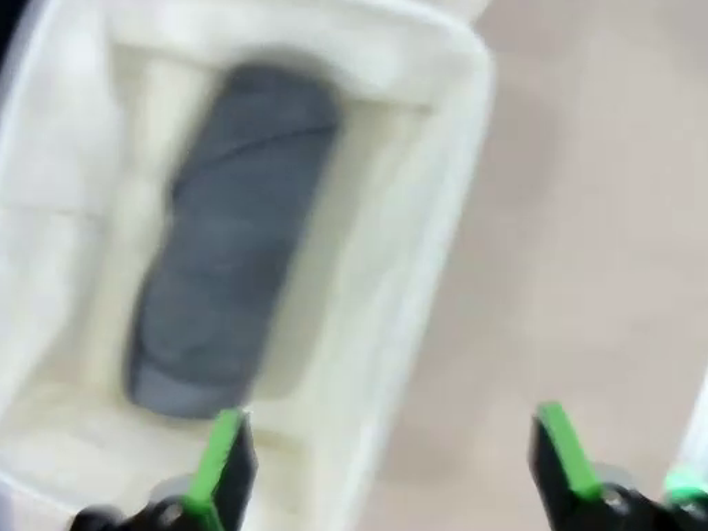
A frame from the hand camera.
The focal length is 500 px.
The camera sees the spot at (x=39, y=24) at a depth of 18.4 centimeters.
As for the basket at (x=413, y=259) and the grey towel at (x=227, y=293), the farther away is the grey towel.
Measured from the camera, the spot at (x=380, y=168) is 31.5 centimeters away.
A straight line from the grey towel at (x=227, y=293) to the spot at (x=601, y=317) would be 26.6 centimeters long.
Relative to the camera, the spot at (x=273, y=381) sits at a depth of 33.5 centimeters.
